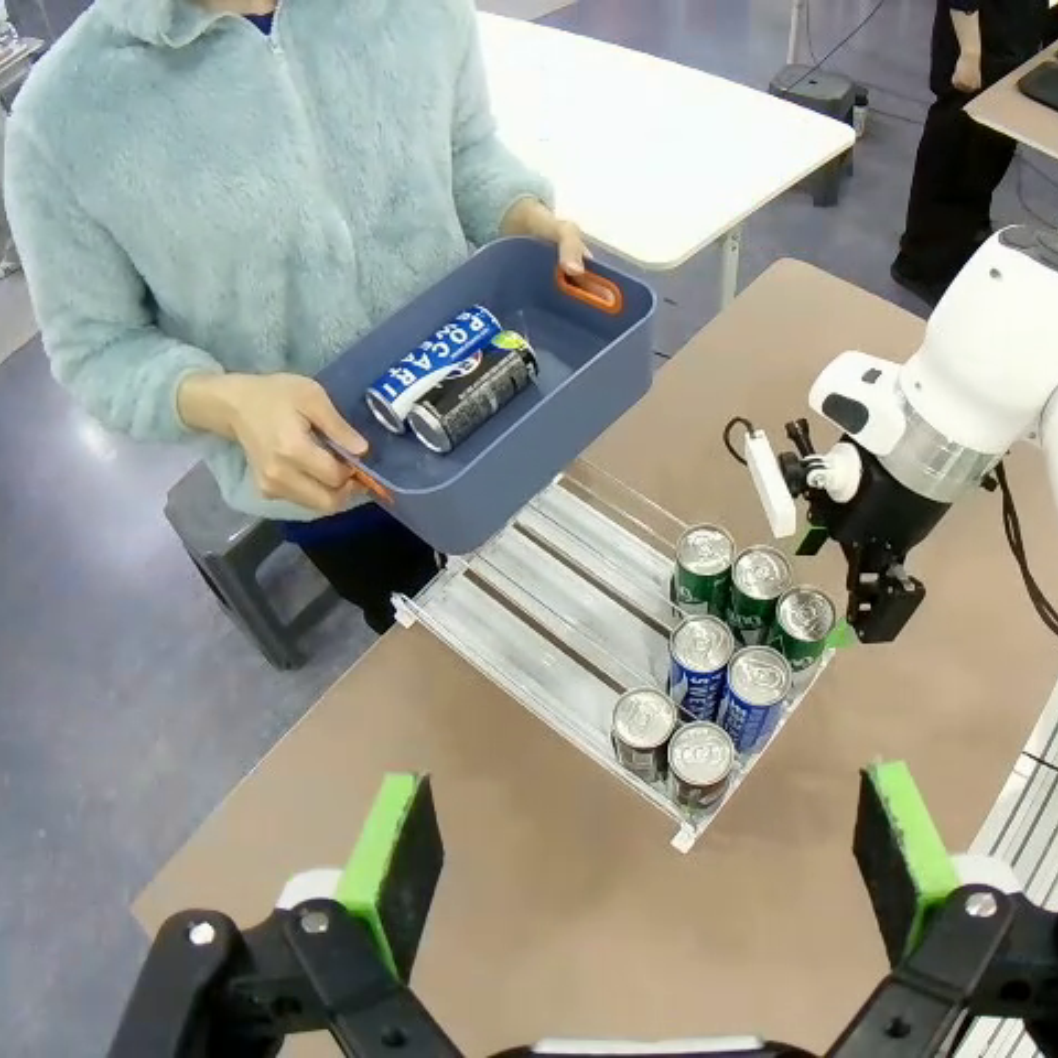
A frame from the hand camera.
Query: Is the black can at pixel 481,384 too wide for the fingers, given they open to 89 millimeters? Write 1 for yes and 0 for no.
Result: 0
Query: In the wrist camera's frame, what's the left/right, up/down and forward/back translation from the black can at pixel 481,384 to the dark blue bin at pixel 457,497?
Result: Left 1 millimeter, then down 98 millimeters, then back 74 millimeters
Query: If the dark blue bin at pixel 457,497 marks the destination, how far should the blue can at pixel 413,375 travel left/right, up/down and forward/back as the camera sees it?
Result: Right 62 millimeters, then down 109 millimeters, then back 81 millimeters
